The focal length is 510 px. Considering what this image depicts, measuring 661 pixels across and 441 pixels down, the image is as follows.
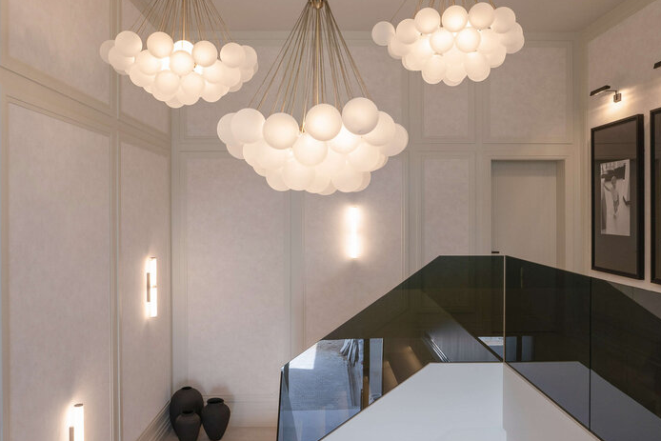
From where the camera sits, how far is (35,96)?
2.67 m

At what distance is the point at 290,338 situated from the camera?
17.6 ft

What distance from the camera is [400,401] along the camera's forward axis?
3923 mm

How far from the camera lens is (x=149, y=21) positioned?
4.57m

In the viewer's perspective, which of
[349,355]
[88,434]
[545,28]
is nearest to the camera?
[88,434]

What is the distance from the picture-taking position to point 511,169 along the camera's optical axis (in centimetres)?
554

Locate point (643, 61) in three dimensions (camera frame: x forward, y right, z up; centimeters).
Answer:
(420, 258, 131)

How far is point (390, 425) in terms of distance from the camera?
3902 mm

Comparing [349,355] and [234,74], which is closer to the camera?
[234,74]

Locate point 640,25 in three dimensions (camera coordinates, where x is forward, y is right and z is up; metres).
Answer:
(4.22, 2.57, 1.62)

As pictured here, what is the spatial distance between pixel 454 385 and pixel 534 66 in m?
3.42

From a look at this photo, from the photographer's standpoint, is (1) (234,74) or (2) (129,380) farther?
(2) (129,380)

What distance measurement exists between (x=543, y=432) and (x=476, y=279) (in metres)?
1.07

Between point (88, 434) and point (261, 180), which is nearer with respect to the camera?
point (88, 434)

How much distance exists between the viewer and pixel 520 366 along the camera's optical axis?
139 inches

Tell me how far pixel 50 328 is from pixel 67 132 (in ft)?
3.70

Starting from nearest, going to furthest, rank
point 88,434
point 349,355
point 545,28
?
1. point 88,434
2. point 349,355
3. point 545,28

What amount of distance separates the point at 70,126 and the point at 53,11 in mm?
643

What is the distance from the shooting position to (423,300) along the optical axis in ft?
12.9

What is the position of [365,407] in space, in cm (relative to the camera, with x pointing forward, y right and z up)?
(396, 27, -142)

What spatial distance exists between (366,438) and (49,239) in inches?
103

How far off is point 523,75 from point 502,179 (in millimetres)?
1099

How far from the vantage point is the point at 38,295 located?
2.69m
